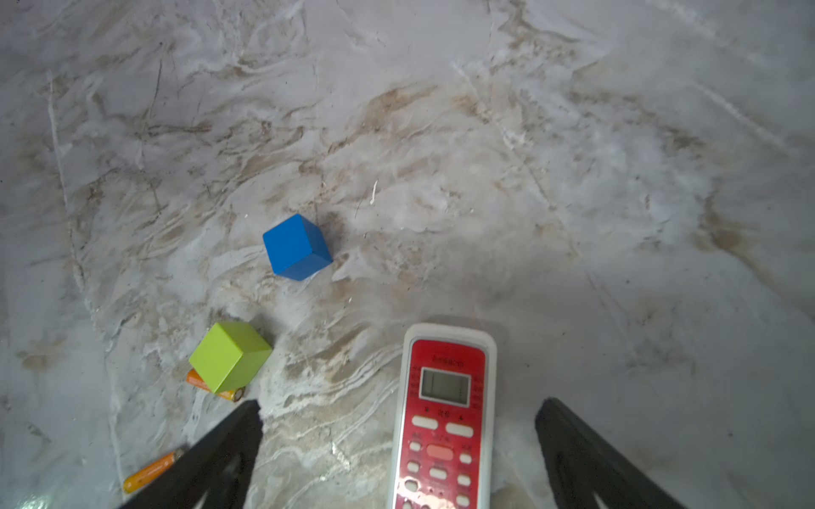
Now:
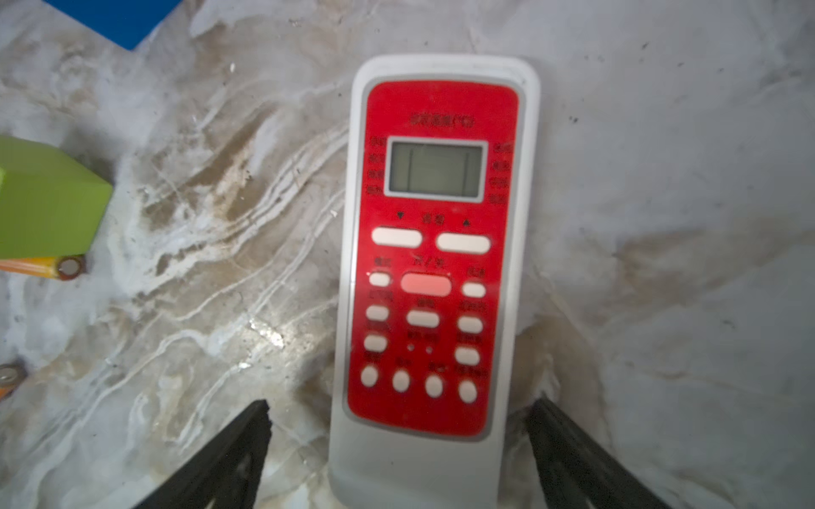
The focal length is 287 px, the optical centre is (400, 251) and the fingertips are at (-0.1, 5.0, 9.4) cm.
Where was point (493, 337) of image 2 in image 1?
[477, 489]
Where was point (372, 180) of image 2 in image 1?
[412, 388]
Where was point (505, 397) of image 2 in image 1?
out of view
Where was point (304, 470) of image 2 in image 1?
out of view
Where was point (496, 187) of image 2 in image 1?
[476, 400]
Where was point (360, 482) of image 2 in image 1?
out of view
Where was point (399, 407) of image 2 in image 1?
out of view
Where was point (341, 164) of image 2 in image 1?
[398, 364]
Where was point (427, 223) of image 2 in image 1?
[440, 416]
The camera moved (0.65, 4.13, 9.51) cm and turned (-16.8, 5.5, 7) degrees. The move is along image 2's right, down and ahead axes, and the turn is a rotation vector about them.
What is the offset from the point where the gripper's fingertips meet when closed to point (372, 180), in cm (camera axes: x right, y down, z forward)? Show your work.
Match in image 1: (412, 388)
Lens distortion: small, but non-square pixels can throw off triangulation
Depth by eye ≈ 8.6 cm
Right of the camera = (x − centre x) × depth / focal length = (372 − 400) × 8.6 / 287 = -0.8 cm
Down from the camera = (y − centre y) × depth / focal length = (180 − 251) × 8.6 / 287 = -2.1 cm
Offset = (right, down, depth) − fingertips = (-0.8, -2.1, 8.6) − (-0.1, 5.0, 9.4) = (-0.7, -7.1, -0.8) cm
Would closing now pinch that exact spot? no
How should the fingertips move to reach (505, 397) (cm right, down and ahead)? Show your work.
Match in image 1: out of view, so can't triangulate
Depth by eye ≈ 8.3 cm
Right of the camera ≈ 3.0 cm
Down from the camera ≈ 4.0 cm
Offset = (right, down, depth) − fingertips = (3.0, 4.0, 8.3) − (-0.1, 5.0, 9.4) = (3.1, -1.0, -1.1) cm
Would closing now pinch that exact spot? maybe
